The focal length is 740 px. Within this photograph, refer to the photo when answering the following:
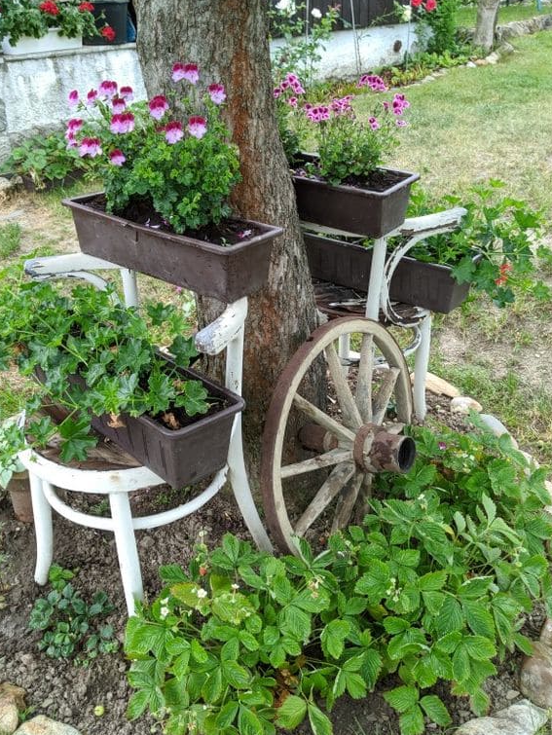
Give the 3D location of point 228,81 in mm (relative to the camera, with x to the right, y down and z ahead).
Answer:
(-112, -675, 1717)

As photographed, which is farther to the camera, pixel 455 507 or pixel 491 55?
pixel 491 55

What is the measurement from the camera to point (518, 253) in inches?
92.0

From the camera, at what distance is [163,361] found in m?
1.59

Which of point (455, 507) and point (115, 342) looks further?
point (455, 507)

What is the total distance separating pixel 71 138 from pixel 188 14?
0.38 metres

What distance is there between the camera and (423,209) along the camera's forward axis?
2.57 metres

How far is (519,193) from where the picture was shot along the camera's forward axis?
15.4 ft

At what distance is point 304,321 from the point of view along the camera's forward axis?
204 centimetres

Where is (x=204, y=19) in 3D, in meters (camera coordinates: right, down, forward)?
(-0.16, -0.78, 1.63)

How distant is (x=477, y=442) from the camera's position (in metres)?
2.19

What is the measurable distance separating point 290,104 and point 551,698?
1.74 meters

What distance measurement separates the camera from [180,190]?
5.23ft

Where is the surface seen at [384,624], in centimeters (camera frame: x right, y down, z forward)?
(24, 57, 166)

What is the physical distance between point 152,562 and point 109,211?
94 cm

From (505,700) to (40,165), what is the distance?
4.20 metres

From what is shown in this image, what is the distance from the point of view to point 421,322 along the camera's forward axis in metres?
2.43

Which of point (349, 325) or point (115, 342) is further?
point (349, 325)

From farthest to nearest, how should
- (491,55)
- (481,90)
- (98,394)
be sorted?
(491,55) → (481,90) → (98,394)

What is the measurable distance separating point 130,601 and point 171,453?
1.64 feet

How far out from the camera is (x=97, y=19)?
5493mm

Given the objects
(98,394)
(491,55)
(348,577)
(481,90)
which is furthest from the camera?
(491,55)

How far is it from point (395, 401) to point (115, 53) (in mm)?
4300
